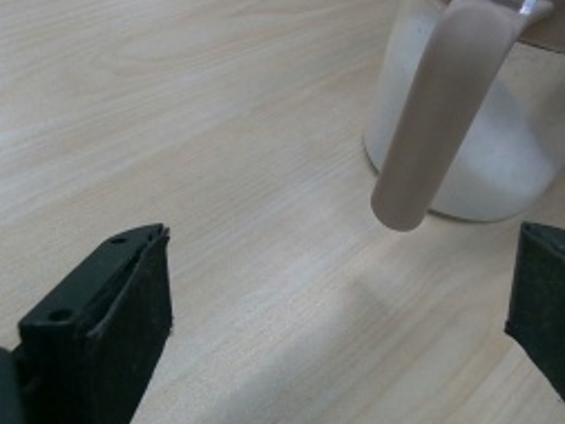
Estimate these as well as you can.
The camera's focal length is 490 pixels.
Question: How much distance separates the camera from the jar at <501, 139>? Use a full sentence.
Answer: The jar at <501, 139> has a depth from the camera of 6.1 in.

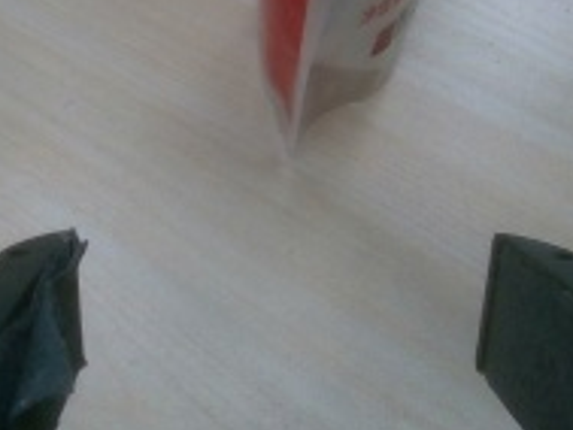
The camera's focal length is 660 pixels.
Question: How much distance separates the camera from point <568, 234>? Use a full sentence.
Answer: Point <568, 234> has a depth from the camera of 7.0 in.

